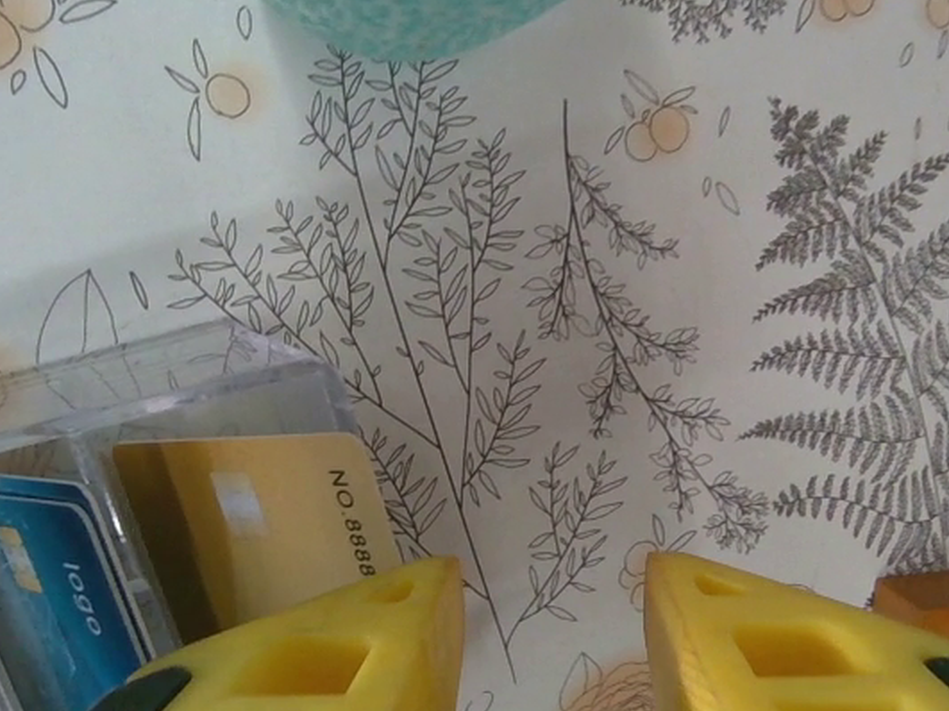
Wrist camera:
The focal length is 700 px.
**Side offset from my fingertips to the tan credit card?
A. left 4 cm
B. right 4 cm**
A

**if the hand moves 2.3 cm straight ahead, does it still fall short of the tan credit card
A. No
B. Yes**
A

